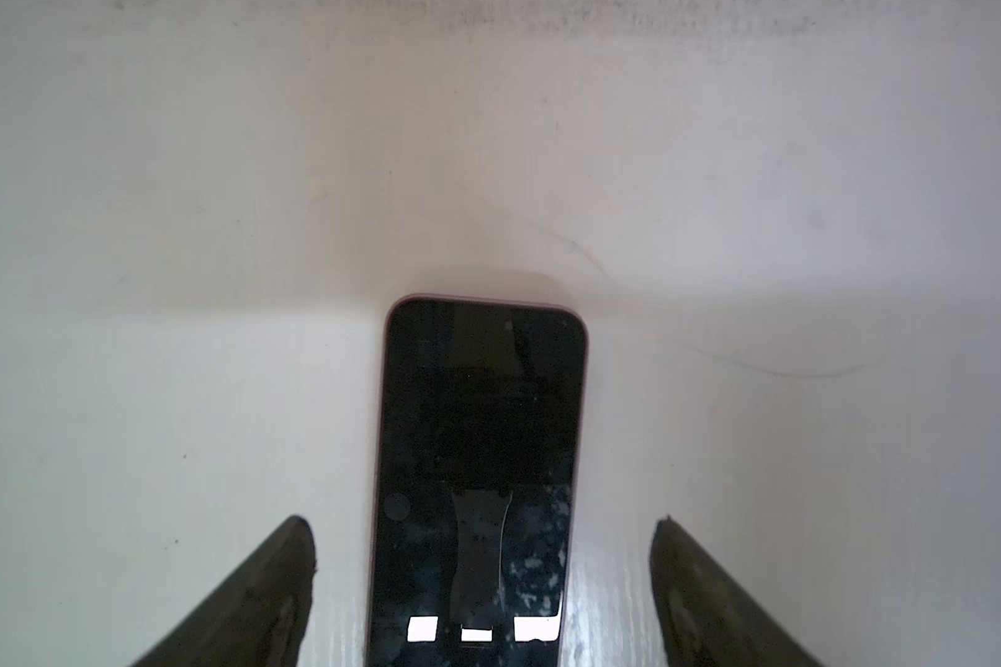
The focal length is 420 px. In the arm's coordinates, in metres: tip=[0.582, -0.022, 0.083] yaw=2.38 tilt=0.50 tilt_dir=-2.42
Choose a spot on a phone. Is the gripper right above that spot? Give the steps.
Phone: at (481, 390)
Spot straight below the gripper: (475, 461)
Offset right in the picture ≈ 0.002 m
Offset up in the picture ≈ 0.024 m
Picture right, in the arm's axes = (cos(yaw), sin(yaw)) = (cos(2.38), sin(2.38)) = (-0.724, 0.690)
Picture up, in the arm's axes = (-sin(yaw), cos(yaw)) = (-0.690, -0.724)
Move = offset right · picture right + offset up · picture up = 0.002 · (-0.724, 0.690) + 0.024 · (-0.690, -0.724) = (-0.018, -0.016) m
New position = tip + move = (0.582, -0.022) + (-0.018, -0.016) = (0.564, -0.038) m
Distance to move = √((-0.018)² + (-0.016)²) = 0.024 m
Lined up (within 0.02 m)? 0.024 ≥ 0.02, so no
